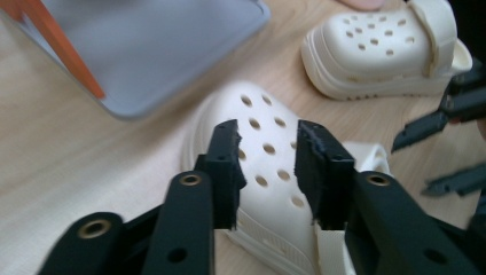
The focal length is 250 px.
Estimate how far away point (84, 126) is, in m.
0.21
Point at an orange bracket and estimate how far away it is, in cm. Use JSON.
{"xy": [79, 71], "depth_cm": 19.8}
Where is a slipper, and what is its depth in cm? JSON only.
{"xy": [393, 53], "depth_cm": 27.6}
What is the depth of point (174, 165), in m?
0.22
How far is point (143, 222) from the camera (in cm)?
6.7
